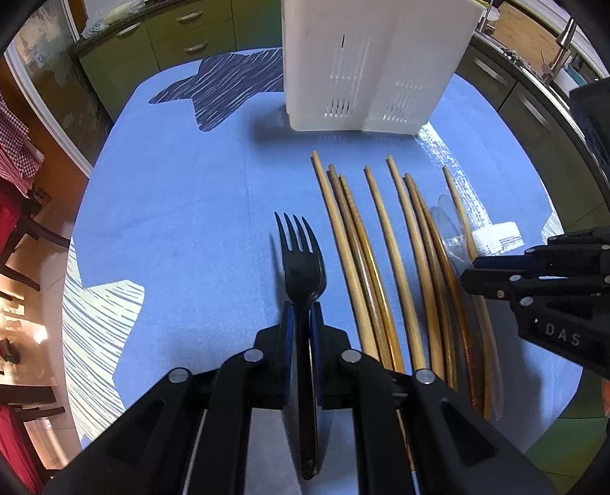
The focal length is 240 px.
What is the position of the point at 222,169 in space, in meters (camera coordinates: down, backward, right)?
(-0.062, -0.177, -0.065)

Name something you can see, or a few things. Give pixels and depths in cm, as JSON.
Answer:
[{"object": "blue tablecloth", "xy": [186, 230], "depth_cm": 15.6}, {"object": "white caddy", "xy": [373, 66], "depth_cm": 13.2}, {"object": "black fork", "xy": [301, 264], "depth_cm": 14.4}]

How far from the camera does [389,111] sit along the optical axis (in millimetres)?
176

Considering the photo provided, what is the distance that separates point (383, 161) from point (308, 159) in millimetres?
65

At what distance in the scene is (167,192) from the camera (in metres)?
0.168

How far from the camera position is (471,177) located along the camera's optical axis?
7.62 inches

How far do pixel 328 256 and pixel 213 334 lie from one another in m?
0.089

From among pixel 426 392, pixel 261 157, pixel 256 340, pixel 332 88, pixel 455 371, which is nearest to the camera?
pixel 426 392

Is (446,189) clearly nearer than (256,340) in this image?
No

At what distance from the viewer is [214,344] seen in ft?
0.426

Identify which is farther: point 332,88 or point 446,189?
point 446,189

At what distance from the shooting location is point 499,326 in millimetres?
140

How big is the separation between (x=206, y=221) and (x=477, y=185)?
9.82 inches

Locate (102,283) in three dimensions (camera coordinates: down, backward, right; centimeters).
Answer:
(2.8, -13.6, -15.8)

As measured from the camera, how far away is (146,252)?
14.8cm

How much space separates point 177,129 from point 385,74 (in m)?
0.199

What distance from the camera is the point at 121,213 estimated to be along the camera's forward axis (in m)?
0.159

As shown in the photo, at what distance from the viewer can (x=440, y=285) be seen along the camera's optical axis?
0.149 meters
